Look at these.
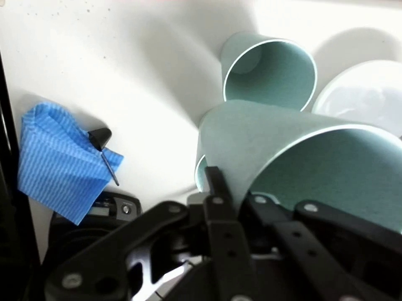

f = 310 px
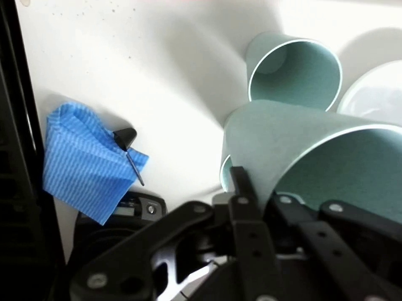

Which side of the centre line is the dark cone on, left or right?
Left
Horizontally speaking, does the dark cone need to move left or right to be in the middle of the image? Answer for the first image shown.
Right
